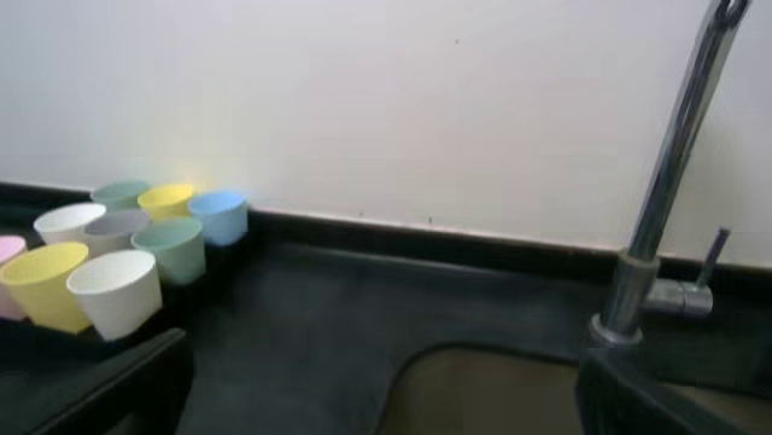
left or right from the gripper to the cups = Left
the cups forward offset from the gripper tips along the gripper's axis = 21.5 centimetres
